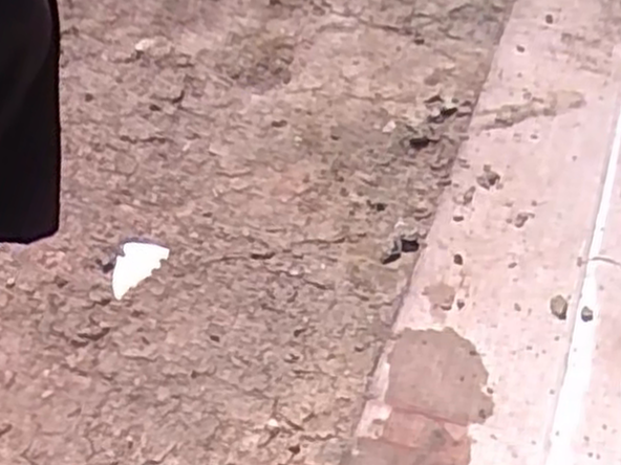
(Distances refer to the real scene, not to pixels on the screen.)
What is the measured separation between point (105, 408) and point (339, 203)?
27.8 centimetres

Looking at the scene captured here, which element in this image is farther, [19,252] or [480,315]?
[19,252]

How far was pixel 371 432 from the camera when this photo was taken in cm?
58.7

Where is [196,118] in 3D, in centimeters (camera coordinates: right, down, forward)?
(-11.2, -11.2, 84.8)

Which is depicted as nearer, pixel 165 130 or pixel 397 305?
pixel 397 305

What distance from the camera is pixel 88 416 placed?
61.5 centimetres

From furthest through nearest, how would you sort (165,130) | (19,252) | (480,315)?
(165,130)
(19,252)
(480,315)

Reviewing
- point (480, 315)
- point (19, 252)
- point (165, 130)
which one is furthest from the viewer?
point (165, 130)

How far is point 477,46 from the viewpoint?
2.987ft

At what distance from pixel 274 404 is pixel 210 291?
0.409 ft

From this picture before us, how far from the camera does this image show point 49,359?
2.147 ft

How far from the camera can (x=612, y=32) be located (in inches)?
35.93

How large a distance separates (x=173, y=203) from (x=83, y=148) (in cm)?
12.6

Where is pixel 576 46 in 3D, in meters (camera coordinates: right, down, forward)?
(0.293, -0.203, 0.896)

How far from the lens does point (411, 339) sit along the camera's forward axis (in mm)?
643

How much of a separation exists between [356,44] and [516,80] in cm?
18.2

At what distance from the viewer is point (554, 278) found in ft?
2.224

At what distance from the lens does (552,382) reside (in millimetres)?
603

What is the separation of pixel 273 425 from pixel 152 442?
0.088 metres

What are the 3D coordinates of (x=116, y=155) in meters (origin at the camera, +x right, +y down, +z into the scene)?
(-0.183, -0.072, 0.817)

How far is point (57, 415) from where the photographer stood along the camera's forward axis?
0.617m

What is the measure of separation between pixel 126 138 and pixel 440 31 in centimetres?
36.1
